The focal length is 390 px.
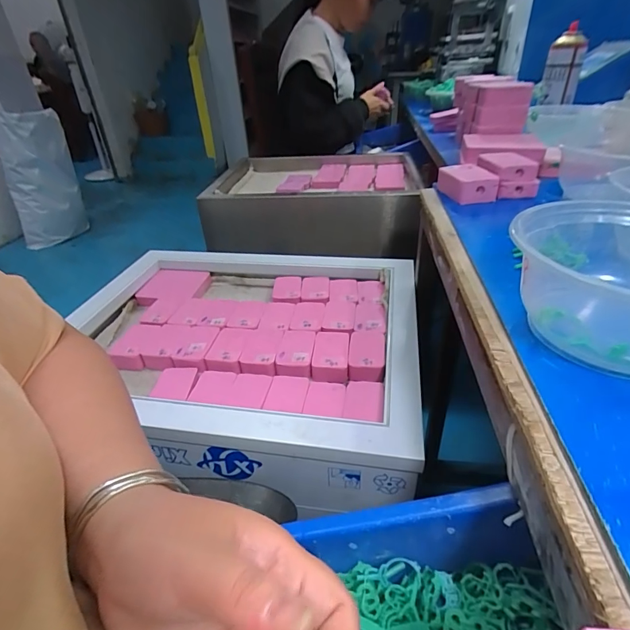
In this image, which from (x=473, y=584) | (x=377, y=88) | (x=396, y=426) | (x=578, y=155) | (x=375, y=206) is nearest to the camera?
(x=473, y=584)

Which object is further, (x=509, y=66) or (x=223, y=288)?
(x=509, y=66)

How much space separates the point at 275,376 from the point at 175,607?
349 millimetres

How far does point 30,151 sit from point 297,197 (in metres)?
1.937

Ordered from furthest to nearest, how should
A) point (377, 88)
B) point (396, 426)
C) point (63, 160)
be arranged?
point (63, 160) → point (377, 88) → point (396, 426)

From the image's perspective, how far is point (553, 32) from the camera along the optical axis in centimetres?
99.7

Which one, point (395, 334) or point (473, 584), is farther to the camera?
point (395, 334)

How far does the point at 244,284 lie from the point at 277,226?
0.270 metres

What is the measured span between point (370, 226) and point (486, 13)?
71.6cm

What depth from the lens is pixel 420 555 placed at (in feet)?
0.822

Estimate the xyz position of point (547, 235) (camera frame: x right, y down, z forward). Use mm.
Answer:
(156, -53, 259)

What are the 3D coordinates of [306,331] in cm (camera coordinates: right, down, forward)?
(-1.2, 2.4, 54.2)

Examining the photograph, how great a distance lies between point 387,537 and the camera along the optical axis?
0.245 m

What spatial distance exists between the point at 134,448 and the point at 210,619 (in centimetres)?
11.9

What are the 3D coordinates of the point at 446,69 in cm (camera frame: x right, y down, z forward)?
(38.8, -72.4, 113.8)

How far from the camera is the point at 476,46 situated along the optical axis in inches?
42.51

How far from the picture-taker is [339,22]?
1073 mm

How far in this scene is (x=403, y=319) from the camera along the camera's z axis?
53.3 cm

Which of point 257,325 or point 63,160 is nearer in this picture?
point 257,325

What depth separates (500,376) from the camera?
221 millimetres

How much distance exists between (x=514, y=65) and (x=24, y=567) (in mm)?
1365

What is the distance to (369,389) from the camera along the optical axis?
464mm

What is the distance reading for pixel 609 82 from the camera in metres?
0.799
